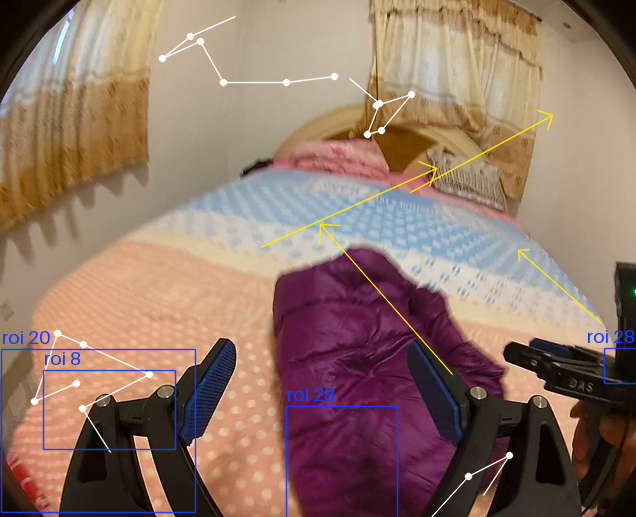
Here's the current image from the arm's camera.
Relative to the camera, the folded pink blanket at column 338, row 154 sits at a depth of 128cm.
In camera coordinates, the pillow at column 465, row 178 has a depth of 136cm.
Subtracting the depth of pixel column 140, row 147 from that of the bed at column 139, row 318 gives -71cm.
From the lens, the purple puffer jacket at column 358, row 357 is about 18cm away.
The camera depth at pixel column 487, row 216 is 110cm.
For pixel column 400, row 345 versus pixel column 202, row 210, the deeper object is pixel column 202, row 210.
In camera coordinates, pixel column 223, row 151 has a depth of 189cm.
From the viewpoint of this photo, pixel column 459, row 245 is 66cm away.
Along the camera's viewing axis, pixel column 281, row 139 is 176cm out.
